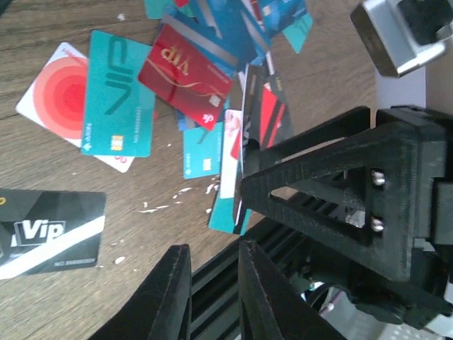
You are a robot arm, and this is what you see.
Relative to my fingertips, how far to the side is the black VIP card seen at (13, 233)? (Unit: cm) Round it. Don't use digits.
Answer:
Twelve centimetres left.
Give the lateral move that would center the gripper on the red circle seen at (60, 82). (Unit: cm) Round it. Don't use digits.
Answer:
Ten centimetres left.
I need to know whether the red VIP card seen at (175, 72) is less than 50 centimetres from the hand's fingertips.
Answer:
Yes.
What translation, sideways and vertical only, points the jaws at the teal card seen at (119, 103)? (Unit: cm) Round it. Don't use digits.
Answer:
Seven centimetres left, zero centimetres up.
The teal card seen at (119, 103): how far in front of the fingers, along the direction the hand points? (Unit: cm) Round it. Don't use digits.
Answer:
Fifteen centimetres.
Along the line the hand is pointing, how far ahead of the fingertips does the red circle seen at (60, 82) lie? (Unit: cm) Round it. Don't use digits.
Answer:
Thirteen centimetres.
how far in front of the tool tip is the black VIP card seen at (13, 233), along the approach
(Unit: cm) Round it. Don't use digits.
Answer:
Eight centimetres.
